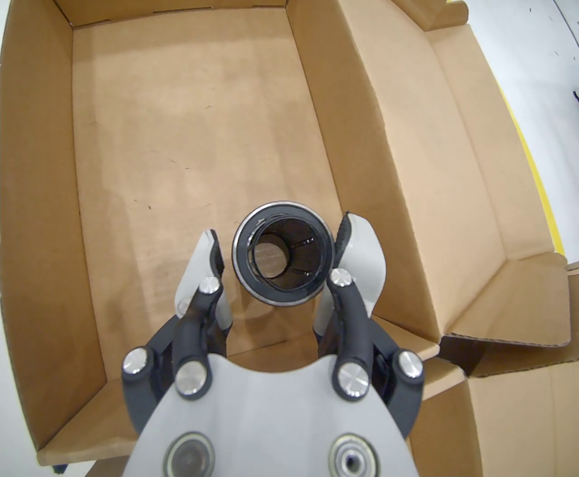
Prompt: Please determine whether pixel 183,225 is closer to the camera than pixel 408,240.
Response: Nope

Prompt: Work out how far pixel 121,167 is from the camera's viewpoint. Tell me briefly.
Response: That's 166 mm.

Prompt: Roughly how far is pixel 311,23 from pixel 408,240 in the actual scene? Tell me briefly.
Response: Around 190 mm, point to point.

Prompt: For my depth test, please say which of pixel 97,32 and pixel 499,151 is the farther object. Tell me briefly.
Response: The more distant is pixel 499,151.

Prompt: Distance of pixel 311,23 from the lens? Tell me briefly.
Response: That's 169 mm.

